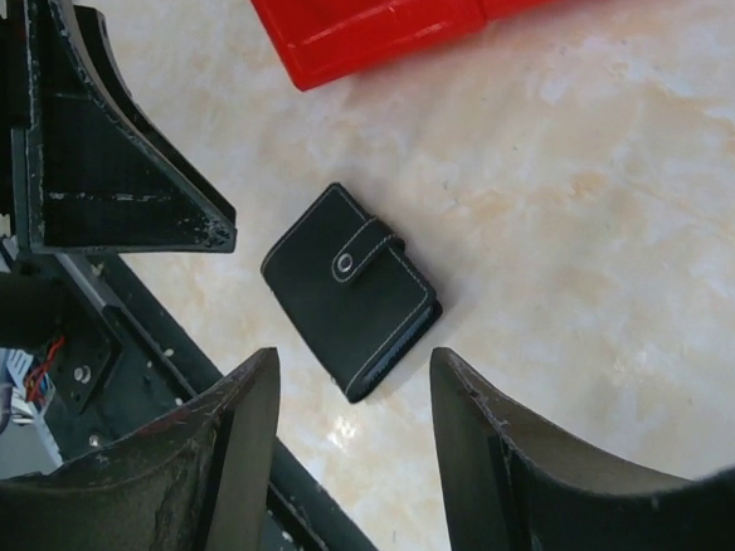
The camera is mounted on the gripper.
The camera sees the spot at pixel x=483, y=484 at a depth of 85 millimeters.
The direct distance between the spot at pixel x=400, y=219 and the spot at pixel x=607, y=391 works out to 139 millimeters.
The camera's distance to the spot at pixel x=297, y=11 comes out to 316 millimeters.
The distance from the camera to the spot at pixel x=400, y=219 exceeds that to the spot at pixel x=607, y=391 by 74 millimeters.
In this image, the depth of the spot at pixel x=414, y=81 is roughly 322 millimeters.
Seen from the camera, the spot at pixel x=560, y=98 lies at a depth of 271 millimeters.
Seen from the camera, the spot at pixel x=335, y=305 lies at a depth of 300 millimeters.
